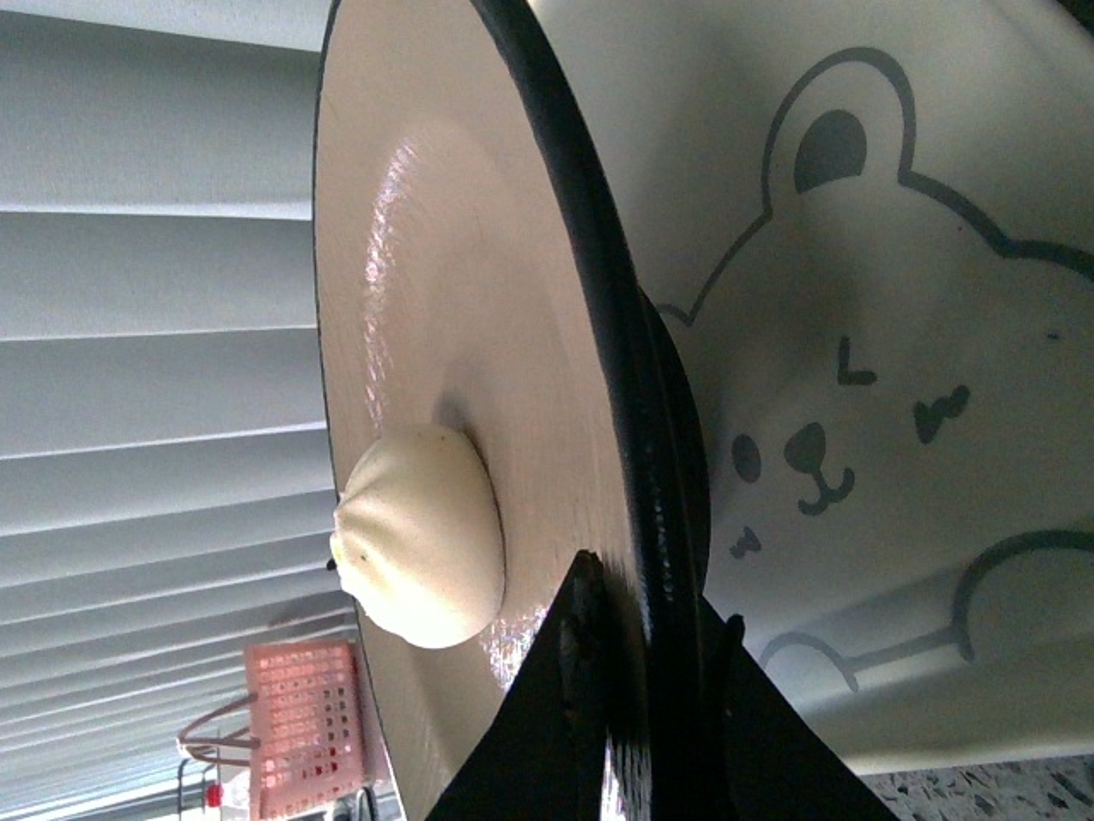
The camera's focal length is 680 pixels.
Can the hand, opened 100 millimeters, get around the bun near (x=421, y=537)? Yes
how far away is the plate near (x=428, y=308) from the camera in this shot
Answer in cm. Approx. 18.6 centimeters
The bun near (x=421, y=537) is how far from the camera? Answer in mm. Approx. 156 millimeters
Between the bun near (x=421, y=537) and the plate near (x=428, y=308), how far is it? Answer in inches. Approx. 2.6 inches
